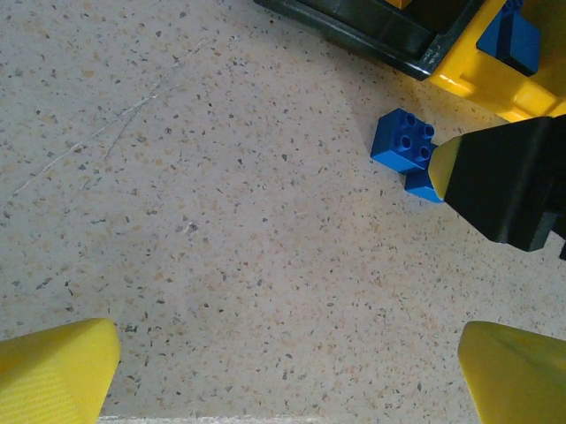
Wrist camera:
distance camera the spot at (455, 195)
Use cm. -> I'd estimate 18.0 centimetres.
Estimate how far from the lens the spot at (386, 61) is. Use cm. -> It's 21.1 centimetres away.
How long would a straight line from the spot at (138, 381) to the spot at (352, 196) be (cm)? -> They're about 15.7 centimetres apart.
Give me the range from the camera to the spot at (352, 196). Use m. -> Around 0.222 metres.
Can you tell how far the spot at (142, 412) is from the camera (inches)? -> Somewhere near 6.4 inches.
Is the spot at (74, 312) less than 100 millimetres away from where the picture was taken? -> no
